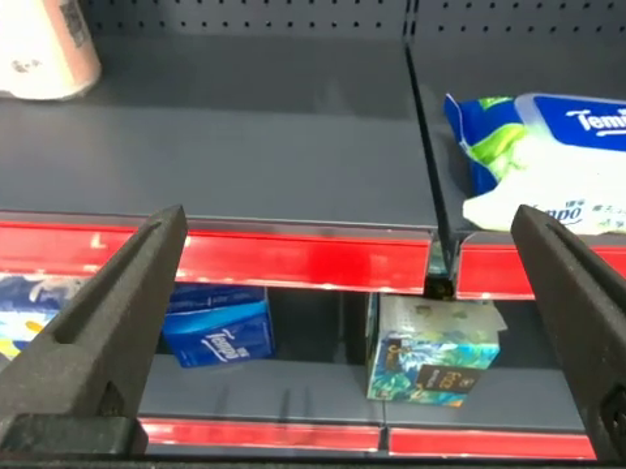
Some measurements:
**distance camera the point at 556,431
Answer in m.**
~0.602 meters.

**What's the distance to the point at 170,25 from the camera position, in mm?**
~493 millimeters.

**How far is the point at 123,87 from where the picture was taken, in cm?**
~41.8 centimeters.

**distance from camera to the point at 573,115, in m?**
~0.280 meters.

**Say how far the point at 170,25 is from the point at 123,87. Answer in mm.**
~125 millimeters.

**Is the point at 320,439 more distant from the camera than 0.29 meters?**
Yes.

